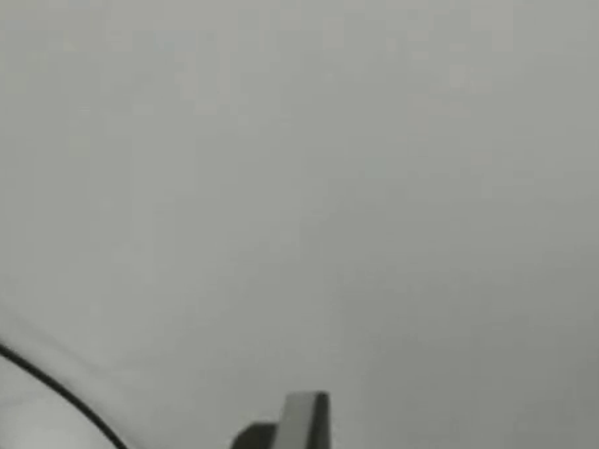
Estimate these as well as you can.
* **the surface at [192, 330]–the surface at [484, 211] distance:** 13.2 cm.
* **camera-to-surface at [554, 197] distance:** 28.5 cm.
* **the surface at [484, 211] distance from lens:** 29.6 cm.
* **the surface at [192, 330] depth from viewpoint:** 37.3 cm.
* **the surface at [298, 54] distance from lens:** 27.3 cm.
